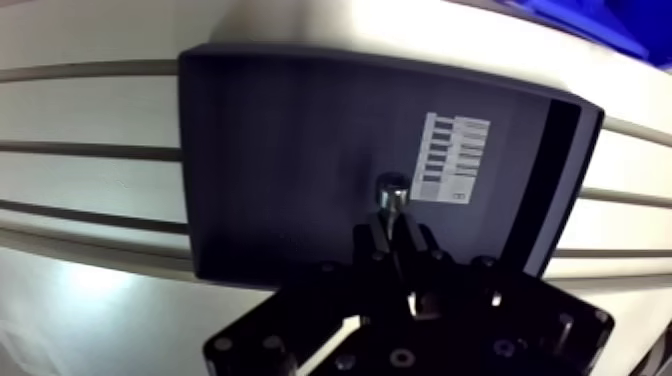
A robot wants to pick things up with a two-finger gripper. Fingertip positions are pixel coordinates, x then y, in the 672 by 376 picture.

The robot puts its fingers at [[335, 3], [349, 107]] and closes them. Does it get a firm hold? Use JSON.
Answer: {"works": true}

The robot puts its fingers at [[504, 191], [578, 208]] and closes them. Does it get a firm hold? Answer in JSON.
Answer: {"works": true}

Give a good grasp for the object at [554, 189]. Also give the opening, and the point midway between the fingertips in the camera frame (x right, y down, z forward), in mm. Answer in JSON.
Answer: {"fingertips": [[409, 89], [415, 38]], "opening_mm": 25, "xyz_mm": [43, -60, 170]}

